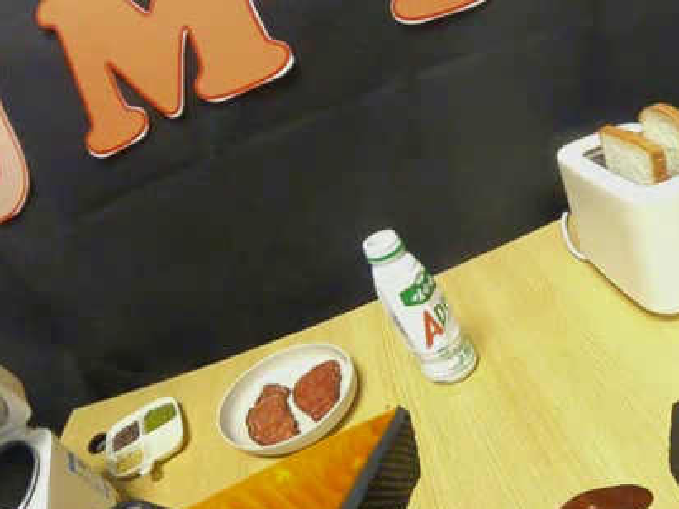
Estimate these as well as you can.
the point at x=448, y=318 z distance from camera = 50 cm
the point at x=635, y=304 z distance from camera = 47 cm
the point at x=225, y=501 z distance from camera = 11 cm
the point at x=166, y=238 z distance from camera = 84 cm
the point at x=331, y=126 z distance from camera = 75 cm
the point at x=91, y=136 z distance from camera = 77 cm
